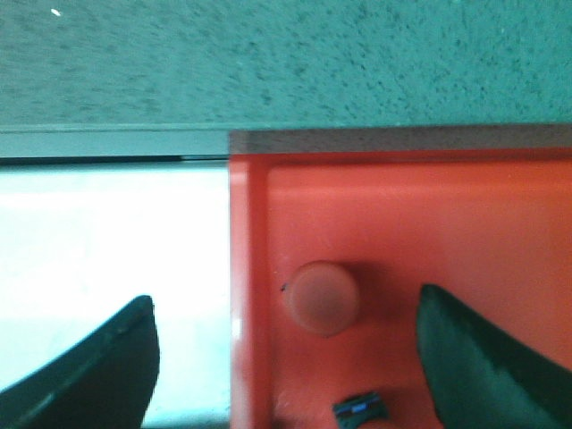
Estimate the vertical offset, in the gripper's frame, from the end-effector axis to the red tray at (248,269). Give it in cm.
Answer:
5.6 cm down
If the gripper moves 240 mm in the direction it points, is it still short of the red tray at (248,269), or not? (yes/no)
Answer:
no
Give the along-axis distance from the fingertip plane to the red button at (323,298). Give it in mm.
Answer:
about 89 mm
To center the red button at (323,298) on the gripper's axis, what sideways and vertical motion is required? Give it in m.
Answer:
0.016 m right, 0.049 m down
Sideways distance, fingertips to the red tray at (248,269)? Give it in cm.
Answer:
2.5 cm left
